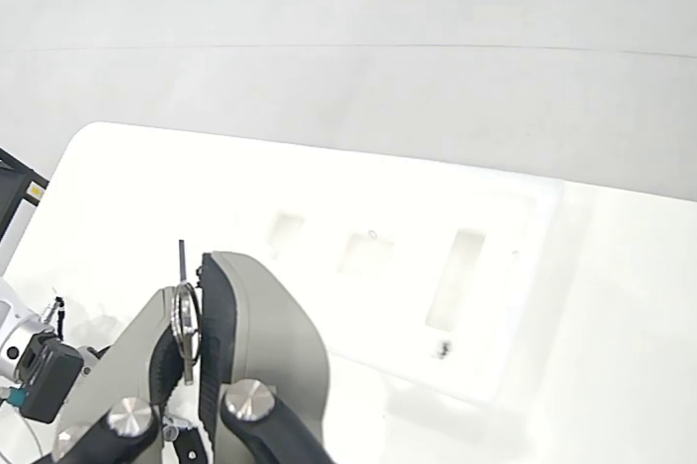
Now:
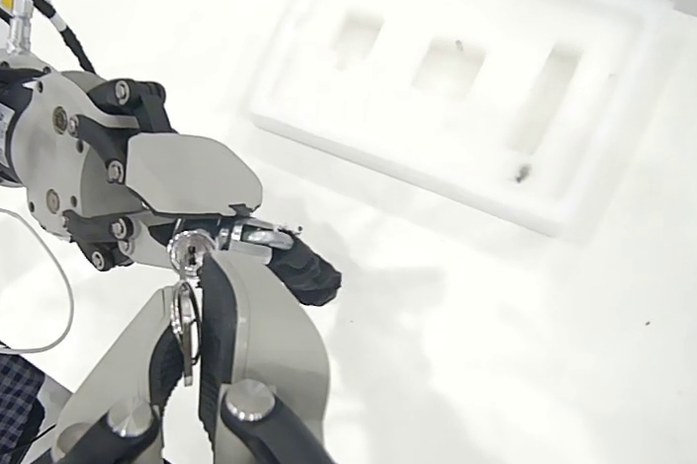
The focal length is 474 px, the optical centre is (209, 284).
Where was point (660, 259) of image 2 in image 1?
[606, 429]
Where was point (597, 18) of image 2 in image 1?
[495, 202]
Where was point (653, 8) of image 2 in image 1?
[546, 188]
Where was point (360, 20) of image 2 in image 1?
[290, 216]
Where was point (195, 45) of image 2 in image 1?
[159, 240]
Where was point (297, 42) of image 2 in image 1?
[238, 237]
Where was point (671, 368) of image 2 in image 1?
out of view
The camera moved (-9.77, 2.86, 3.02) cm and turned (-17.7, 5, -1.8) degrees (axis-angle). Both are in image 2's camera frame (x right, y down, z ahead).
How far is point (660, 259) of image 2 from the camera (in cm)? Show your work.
Same point in image 1: (606, 429)
Lens distortion: too large to triangulate
Depth by eye ≈ 37.1 cm
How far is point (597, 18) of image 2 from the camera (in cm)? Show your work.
Same point in image 1: (495, 202)
Lens distortion: too large to triangulate
Depth by eye ≈ 37.0 cm
